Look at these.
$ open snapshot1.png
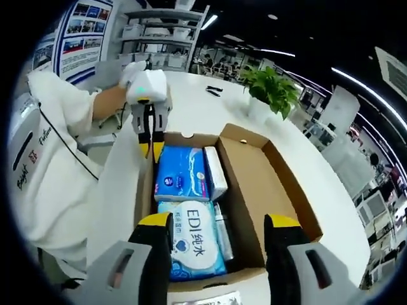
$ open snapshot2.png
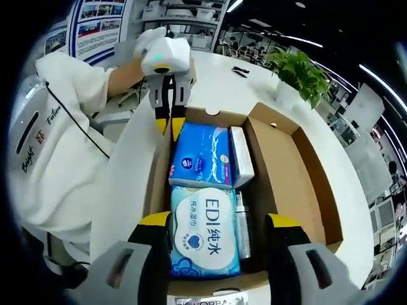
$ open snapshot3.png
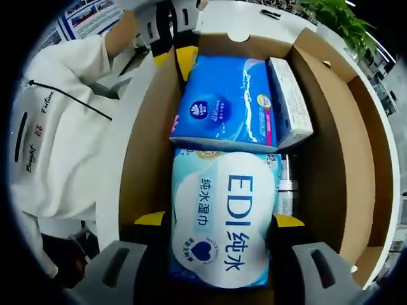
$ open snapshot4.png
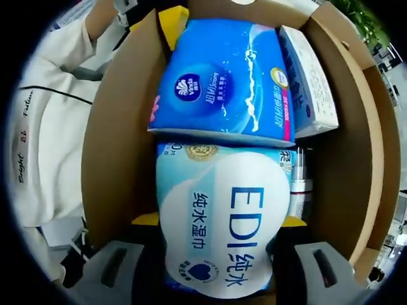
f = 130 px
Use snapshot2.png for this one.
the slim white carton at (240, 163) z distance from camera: 0.218 m
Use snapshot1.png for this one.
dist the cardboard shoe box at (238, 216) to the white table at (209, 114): 0.509 m
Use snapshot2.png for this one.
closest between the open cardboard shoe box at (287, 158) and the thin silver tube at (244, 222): the thin silver tube
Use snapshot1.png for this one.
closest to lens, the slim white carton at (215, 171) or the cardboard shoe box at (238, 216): the cardboard shoe box
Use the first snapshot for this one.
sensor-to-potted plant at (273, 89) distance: 0.570 m
